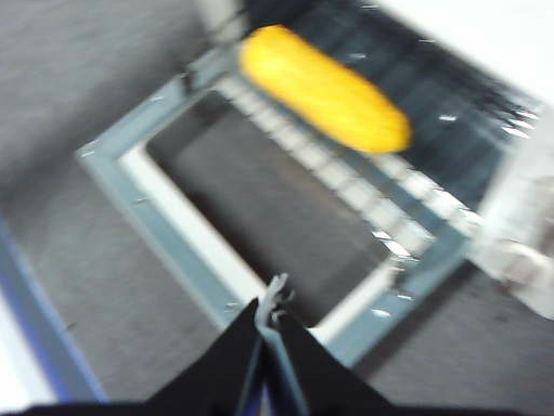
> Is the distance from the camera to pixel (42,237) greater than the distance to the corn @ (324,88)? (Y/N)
Y
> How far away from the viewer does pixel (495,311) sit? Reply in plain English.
Pixel (495,311) lies at roughly 0.353 meters from the camera.
